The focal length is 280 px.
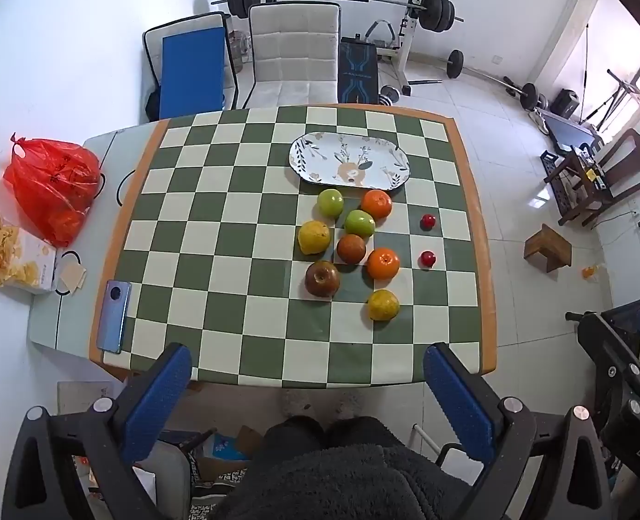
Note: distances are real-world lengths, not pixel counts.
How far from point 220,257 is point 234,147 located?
0.949 feet

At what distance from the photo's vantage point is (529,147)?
1.704 metres

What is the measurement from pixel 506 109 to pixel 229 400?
295.5cm

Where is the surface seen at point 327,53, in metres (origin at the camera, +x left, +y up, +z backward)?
(-0.046, 0.931, -1.025)

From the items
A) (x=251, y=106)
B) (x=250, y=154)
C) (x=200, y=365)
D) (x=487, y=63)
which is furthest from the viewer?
(x=487, y=63)

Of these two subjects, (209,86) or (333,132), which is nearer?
(333,132)

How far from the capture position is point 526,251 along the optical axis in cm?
134.9

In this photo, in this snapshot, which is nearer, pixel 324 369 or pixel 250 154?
pixel 324 369

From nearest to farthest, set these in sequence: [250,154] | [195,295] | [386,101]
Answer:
[195,295], [250,154], [386,101]

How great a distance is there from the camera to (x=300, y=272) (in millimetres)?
531

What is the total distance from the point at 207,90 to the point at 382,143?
83.8cm

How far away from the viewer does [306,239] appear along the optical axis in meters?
0.514

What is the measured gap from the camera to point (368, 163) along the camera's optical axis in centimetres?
61.8

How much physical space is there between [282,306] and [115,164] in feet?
2.071

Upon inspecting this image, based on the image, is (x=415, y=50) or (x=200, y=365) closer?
(x=200, y=365)

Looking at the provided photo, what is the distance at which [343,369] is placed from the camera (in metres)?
0.475

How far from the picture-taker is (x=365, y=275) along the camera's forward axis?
0.534 meters

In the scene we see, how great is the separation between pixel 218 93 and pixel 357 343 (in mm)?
1109

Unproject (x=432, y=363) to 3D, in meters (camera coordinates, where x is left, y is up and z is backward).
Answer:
(-0.046, -0.042, -0.104)

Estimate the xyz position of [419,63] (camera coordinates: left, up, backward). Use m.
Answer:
(-0.915, 1.755, -1.977)

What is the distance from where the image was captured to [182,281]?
20.23 inches

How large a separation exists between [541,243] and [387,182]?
1.251 metres

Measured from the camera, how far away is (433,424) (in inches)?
41.65
